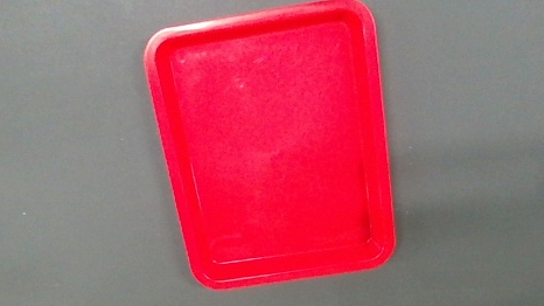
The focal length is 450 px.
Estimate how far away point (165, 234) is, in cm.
60.4
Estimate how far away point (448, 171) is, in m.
0.575
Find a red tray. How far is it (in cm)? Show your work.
Position in the image: (266, 98)
Endpoints: (254, 13), (299, 277)
Size in the image = √((299 - 254)² + (277 - 13)²) = 268 px
Real size ≈ 33.5 cm
Distance from the camera = focal length · real size / size in the image = 450 · 33.5 / 268 = 56.2 cm
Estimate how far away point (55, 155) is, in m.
0.578
